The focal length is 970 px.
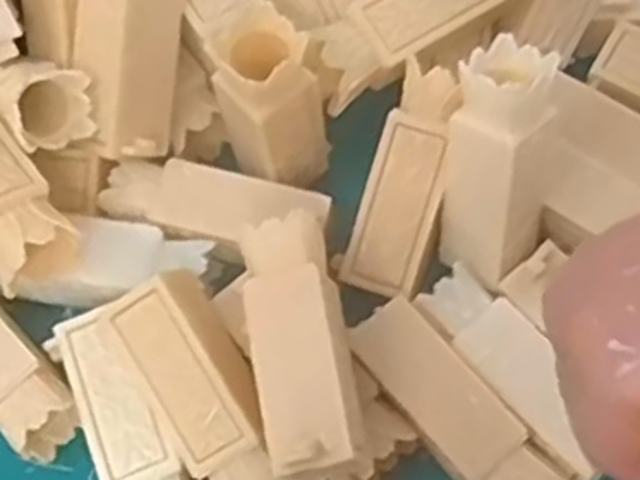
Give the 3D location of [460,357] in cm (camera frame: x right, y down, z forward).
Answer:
(3.5, 2.9, 24.0)

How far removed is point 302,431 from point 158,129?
0.097 m

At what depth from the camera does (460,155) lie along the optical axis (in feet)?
0.784

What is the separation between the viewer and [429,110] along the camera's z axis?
0.812 feet

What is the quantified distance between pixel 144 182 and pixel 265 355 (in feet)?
0.223

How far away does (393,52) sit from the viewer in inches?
9.91

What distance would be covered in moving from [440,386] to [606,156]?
3.09 inches

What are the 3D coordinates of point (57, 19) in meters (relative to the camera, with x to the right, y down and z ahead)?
(-0.070, -0.059, 0.263)

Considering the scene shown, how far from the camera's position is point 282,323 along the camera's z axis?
0.745 ft

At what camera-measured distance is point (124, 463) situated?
23.9 cm

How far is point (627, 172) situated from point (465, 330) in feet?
0.204

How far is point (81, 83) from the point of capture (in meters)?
0.255

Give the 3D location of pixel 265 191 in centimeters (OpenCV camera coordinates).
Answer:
(-1.5, -1.3, 26.2)

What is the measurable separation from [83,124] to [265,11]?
0.195 feet

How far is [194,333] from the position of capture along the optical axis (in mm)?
234

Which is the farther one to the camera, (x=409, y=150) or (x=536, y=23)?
(x=536, y=23)

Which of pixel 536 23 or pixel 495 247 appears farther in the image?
pixel 536 23

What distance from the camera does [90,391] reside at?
24.6 cm

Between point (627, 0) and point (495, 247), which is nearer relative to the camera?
point (495, 247)

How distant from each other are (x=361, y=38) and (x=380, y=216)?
46 millimetres

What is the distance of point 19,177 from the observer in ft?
0.801
